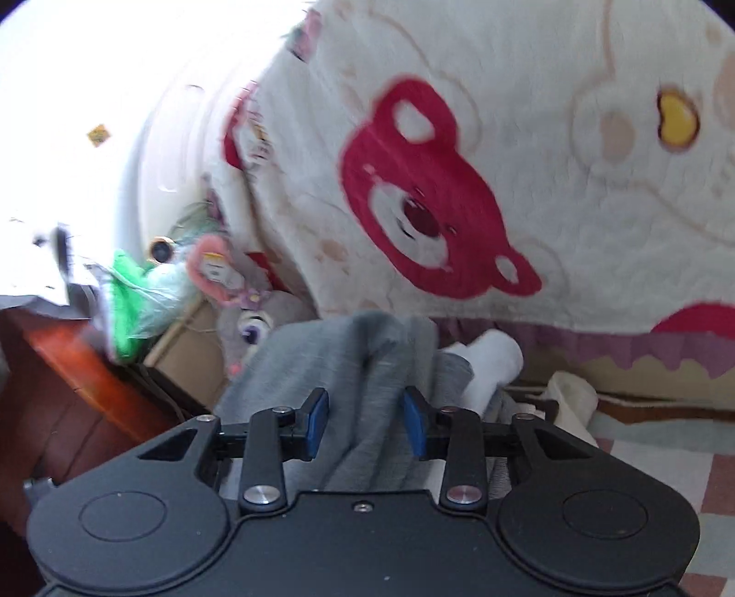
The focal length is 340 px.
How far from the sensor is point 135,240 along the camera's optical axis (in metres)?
0.798

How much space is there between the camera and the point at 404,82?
208mm

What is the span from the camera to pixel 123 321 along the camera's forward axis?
1.878 ft

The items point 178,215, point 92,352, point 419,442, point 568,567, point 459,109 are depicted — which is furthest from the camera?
point 178,215

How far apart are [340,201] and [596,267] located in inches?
10.20

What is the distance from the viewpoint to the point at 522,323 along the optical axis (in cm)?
31.7

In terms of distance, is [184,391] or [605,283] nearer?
[605,283]

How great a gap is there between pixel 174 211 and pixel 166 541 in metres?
0.984

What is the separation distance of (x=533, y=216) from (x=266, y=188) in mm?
352

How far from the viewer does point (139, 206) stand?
0.781 metres

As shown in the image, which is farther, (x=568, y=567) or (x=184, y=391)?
(x=184, y=391)

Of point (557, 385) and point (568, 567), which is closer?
point (568, 567)

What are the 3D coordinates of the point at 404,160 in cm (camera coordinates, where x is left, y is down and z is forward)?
(-3.5, -13.2, 26.1)

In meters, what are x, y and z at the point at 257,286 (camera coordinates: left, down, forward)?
(0.187, -0.059, 0.596)

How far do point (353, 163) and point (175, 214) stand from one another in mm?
747

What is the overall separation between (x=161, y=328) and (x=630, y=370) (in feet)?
2.516

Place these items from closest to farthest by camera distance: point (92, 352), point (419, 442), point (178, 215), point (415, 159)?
point (419, 442) → point (415, 159) → point (92, 352) → point (178, 215)

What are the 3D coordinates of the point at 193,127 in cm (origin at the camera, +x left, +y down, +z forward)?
(50.2, -57.0, 81.5)

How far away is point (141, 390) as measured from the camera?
617 millimetres

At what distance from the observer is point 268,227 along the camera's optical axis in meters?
0.499

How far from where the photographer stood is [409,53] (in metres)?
0.189

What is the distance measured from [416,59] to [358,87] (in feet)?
0.217

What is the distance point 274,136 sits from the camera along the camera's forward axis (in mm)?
366
